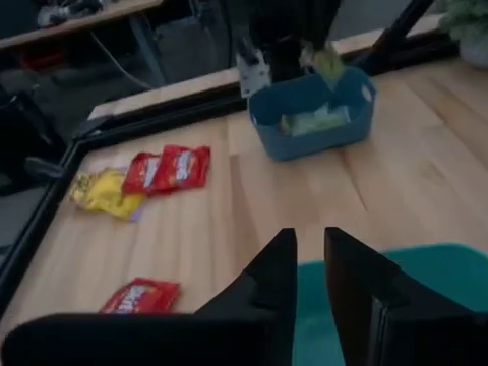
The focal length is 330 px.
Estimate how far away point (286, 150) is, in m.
0.41
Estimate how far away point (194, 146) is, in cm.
49.2
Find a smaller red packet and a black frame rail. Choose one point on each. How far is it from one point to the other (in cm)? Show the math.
Smaller red packet: pixel (147, 295), depth ~ 29.9 cm
Black frame rail: pixel (399, 51), depth ~ 53.1 cm
Gap across the image ~ 44.8 cm
Depth gap = 53.1 - 29.9 = 23.2 cm
Straight-line distance = sqrt(gap across the image**2 + depth gap**2) = sqrt(44.8**2 + 23.2**2) = 50.5 cm
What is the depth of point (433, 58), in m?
0.52
